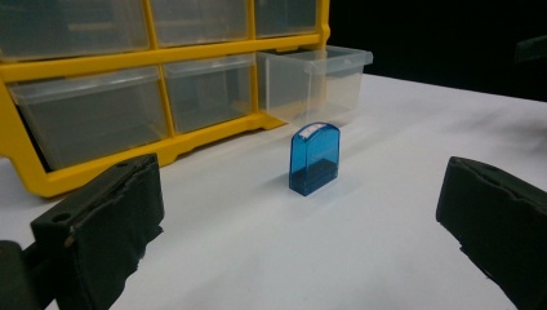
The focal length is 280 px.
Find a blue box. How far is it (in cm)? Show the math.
Pixel: (314, 159)
Opposite edges: (312, 192), (316, 123)
Span in the image = sqrt((316 - 312)**2 + (192 - 123)**2) = 69 px
Actual span ~ 6.4 cm
Distance from the camera = focal length * actual span / span in the image = 280 * 6.4 / 69 = 26.0 cm
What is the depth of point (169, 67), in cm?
28.8
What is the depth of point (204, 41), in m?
0.313
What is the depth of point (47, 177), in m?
0.251
